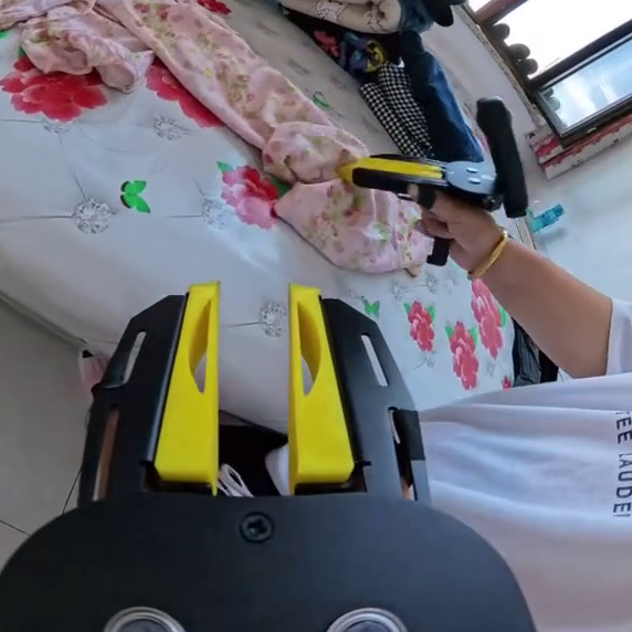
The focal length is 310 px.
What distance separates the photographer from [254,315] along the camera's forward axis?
0.312 m

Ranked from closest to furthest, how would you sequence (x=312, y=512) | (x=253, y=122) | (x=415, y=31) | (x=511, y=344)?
(x=312, y=512)
(x=253, y=122)
(x=415, y=31)
(x=511, y=344)

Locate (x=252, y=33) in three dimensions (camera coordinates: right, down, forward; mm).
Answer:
(-105, -568, 457)

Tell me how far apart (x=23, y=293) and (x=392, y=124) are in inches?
30.49

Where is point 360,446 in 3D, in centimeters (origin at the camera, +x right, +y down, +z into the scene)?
(1.1, 3.1, 7.2)

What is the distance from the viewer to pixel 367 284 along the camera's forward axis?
17.66 inches

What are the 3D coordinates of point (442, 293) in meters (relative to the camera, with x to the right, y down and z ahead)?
(0.260, -0.043, 0.615)

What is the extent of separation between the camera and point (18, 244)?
17.8 centimetres

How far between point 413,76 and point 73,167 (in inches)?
27.09

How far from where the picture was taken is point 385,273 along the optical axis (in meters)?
0.487

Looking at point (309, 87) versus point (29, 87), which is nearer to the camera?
point (29, 87)

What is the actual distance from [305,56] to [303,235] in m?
0.503

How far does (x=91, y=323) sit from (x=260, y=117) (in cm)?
35.5

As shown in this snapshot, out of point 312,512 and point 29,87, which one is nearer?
point 312,512

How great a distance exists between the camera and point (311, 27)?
576mm

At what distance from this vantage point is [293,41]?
0.541 m

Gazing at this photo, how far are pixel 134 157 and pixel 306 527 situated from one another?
0.342 m

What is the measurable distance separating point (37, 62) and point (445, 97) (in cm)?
73.8

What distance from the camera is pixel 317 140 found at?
353 millimetres

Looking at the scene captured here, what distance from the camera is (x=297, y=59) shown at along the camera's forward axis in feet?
1.718

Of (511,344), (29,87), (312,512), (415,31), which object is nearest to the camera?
(312,512)

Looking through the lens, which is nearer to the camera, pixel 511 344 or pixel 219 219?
pixel 219 219

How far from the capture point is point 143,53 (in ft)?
0.822
